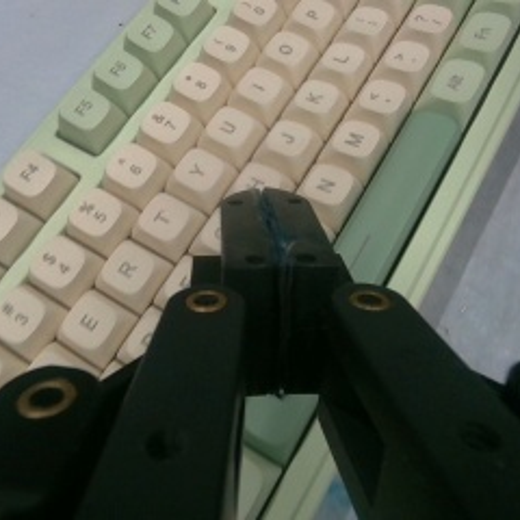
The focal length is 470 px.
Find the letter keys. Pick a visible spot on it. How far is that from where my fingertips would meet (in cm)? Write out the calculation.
Where the fingertips would meet: at (257, 240), depth ≈ 10.8 cm
Letter keys: at (135, 258), depth ≈ 14.0 cm
Ahead = object depth − fingertip depth = 14.0 − 10.8 = 3.2 cm
Right of the fingertips ≈ -3.5 cm
Down from the fingertips ≈ 0.4 cm
Total distance = √(ahead² + right² + down²) = √(3.2² + (-3.5)² + 0.4²) = 4.8 cm
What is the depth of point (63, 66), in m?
0.223
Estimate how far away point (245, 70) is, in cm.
16.6
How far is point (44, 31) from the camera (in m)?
0.235
